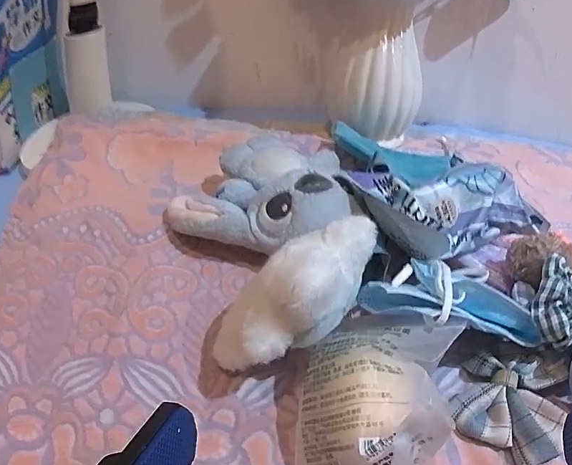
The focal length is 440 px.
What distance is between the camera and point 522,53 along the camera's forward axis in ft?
1.426

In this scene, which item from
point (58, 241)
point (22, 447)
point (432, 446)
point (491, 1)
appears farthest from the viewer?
point (491, 1)

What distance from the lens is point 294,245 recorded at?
0.185 m

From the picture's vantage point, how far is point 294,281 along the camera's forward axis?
0.166 metres

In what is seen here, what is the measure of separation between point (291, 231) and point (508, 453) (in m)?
0.165

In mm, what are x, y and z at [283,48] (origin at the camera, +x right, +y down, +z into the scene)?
(-10, -203, 459)

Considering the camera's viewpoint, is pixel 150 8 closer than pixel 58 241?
No

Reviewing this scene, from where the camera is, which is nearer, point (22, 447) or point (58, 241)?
point (22, 447)

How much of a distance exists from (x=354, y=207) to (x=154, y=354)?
13.9cm

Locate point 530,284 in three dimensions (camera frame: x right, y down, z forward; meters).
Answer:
(0.136, 0.027, 0.219)

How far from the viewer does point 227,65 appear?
474mm

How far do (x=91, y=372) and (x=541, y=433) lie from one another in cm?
22.5

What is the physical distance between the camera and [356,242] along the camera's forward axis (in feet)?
0.609

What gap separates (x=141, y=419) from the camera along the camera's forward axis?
0.619 ft

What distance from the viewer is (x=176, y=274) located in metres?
0.266

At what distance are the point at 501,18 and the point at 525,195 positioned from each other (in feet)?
0.719

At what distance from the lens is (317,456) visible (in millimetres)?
160

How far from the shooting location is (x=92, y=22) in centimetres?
38.3

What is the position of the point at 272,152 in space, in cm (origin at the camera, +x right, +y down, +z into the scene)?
(-1.0, -5.5, 30.2)

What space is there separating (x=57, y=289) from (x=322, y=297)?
177mm

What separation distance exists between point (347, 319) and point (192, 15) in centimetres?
39.4

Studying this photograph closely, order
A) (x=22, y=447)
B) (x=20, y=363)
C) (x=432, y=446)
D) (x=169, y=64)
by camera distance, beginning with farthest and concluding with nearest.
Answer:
(x=169, y=64), (x=20, y=363), (x=22, y=447), (x=432, y=446)

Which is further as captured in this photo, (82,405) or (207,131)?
(207,131)
